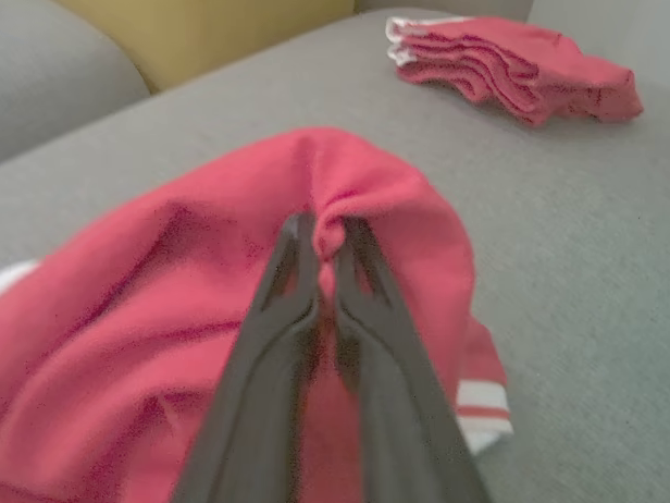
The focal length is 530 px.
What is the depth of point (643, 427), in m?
0.23
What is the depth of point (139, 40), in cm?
60.9
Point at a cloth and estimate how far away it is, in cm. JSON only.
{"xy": [510, 62], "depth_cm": 36.9}
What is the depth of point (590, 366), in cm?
24.7
